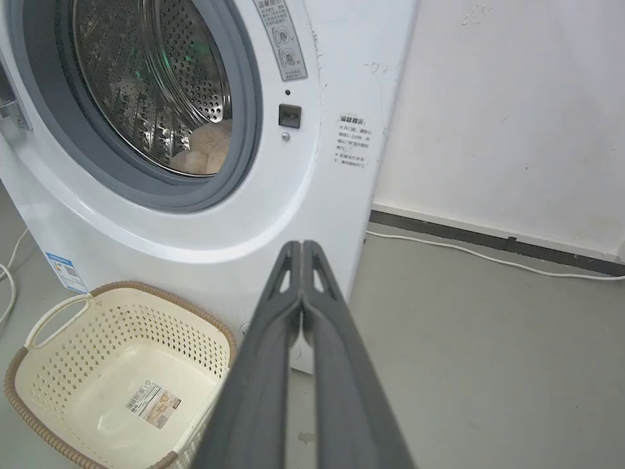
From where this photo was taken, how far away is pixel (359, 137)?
Somewhere near 292 millimetres.
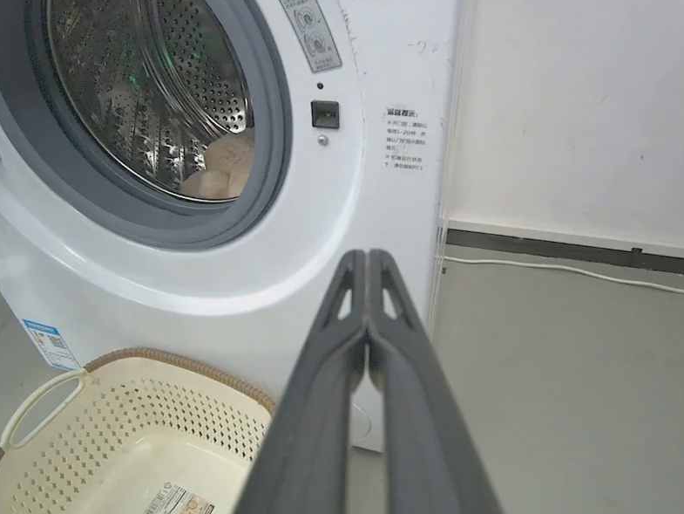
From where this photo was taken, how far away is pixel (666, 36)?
Somewhere near 640 millimetres.
